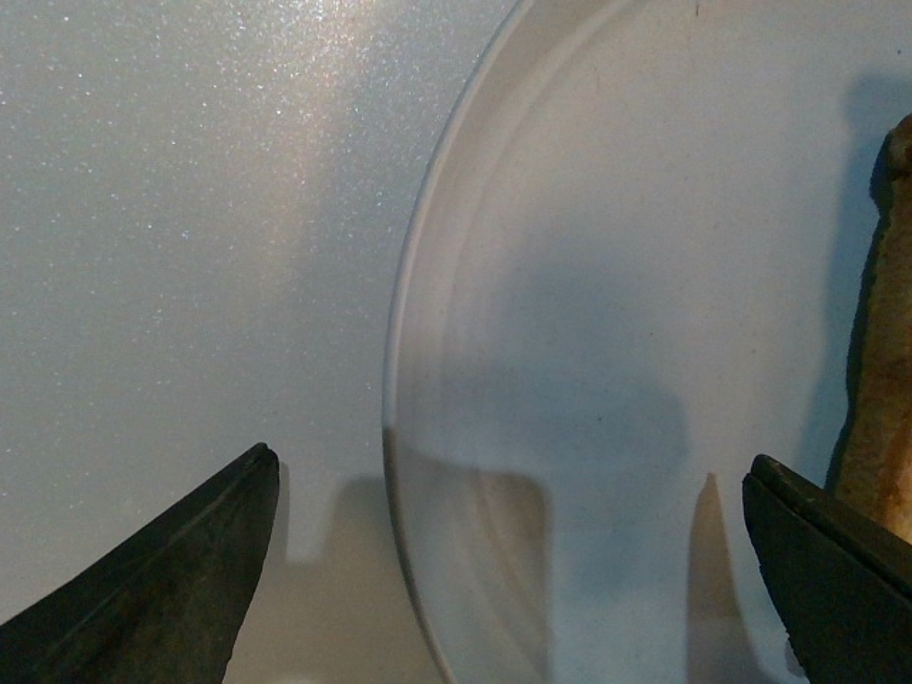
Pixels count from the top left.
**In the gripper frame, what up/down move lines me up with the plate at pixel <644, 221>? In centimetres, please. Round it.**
up by 4

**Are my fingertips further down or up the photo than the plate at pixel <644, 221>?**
down

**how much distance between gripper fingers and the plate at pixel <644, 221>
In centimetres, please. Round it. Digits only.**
5

